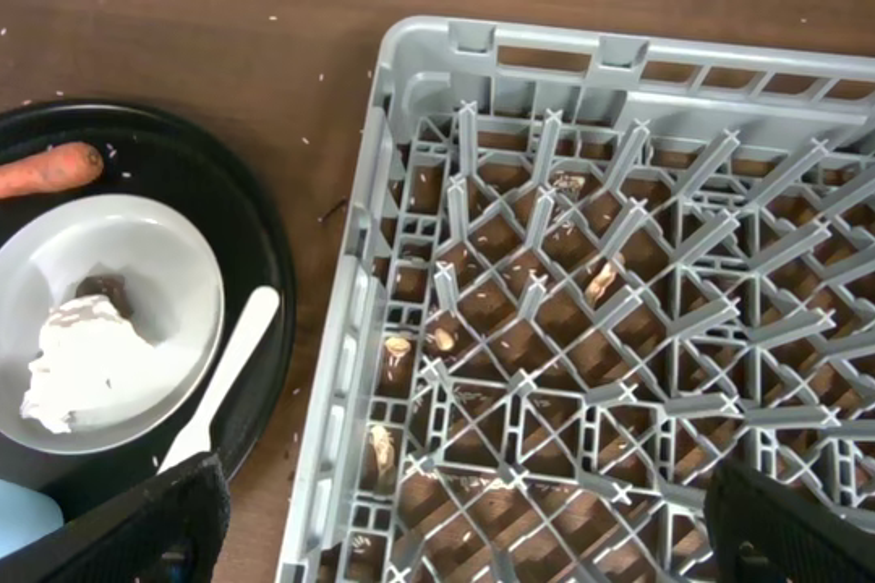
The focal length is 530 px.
how far do my fingers have to go to hit the light blue cup near column 0, row 515, each way
[mm] No need to be exact.
256 millimetres left, 163 millimetres down and 138 millimetres forward
What's the lateral misalignment of the orange carrot near column 62, row 169 relative to the jaws (mm)? No need to be exact.
300 millimetres left
In which direction and by how much should the end effector translate sideways to align with the round black tray near column 174, row 167 (mm)? No need to be exact.
231 millimetres left
How far away along the pointing direction is the round black tray near column 174, row 167 from the gripper fingertips (mm)? No need to be exact.
349 millimetres
Distance the end effector must still advance to draw even with the orange carrot near column 62, row 169 (mm)? No need to be exact.
319 millimetres
